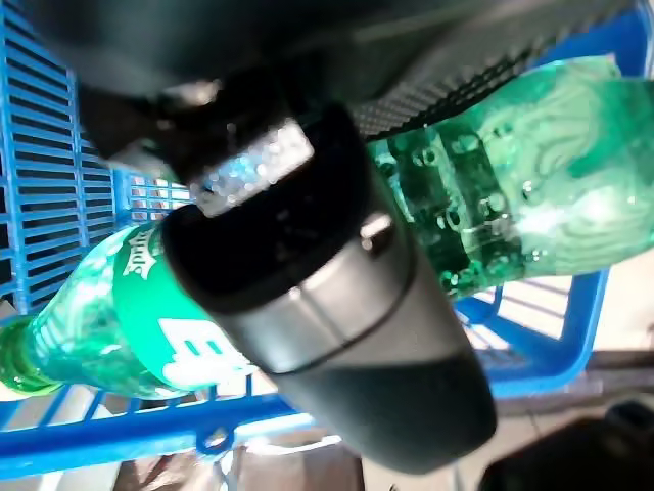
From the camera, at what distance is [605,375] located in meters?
0.60

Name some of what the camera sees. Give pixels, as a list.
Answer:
- green bottle (511, 205)
